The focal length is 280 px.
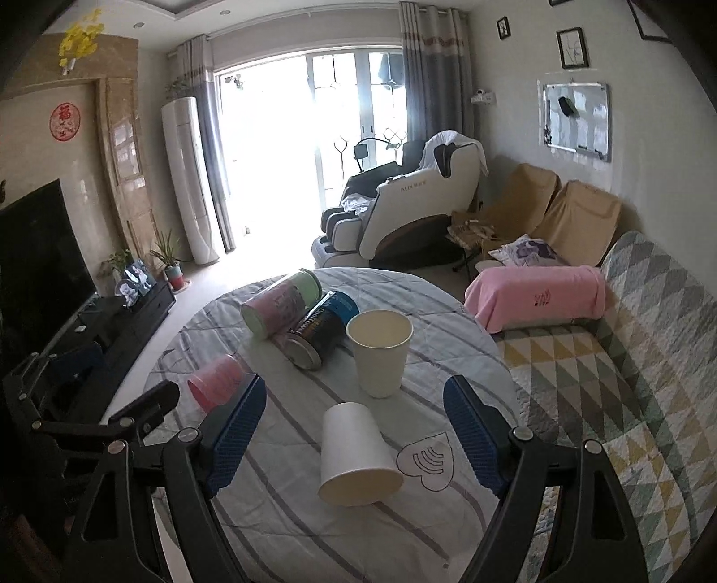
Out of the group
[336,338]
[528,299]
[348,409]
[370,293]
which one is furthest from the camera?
[528,299]

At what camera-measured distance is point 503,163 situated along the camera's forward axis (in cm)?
183.4

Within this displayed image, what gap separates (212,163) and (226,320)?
8.317ft

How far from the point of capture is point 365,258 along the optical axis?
1.88 metres

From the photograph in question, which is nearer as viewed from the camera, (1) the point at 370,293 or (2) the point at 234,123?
(1) the point at 370,293

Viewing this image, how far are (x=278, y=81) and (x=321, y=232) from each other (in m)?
1.85

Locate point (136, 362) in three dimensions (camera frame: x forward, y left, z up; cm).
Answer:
(134.8, 139.7, -35.3)

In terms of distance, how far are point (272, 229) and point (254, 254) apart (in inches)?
26.40

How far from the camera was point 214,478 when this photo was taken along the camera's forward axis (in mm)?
62

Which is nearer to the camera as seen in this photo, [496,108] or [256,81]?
[496,108]

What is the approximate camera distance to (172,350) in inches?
15.94

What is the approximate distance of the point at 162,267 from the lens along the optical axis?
2013 mm

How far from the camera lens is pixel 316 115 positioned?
226.5 centimetres

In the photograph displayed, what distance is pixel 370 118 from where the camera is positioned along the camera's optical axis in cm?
230.2

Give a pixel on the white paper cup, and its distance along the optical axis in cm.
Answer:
(356,455), 19.7 cm

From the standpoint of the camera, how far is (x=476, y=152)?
1654mm

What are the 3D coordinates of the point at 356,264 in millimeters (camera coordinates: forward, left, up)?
(1929, -22, 303)

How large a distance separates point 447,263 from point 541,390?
1.57 meters
